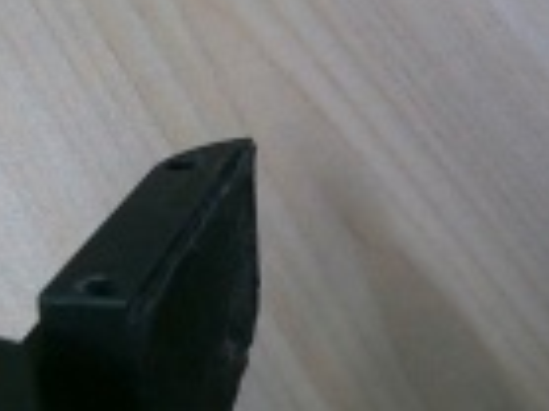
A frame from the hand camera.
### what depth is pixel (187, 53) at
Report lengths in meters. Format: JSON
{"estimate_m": 0.142}

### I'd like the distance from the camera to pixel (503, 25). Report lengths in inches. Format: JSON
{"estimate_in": 5.3}

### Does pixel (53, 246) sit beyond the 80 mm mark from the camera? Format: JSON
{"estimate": true}

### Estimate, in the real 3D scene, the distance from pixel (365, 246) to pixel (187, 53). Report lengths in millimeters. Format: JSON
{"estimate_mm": 43}

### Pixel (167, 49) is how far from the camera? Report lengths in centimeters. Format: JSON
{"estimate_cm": 14.3}

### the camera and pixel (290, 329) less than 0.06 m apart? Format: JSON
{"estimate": false}

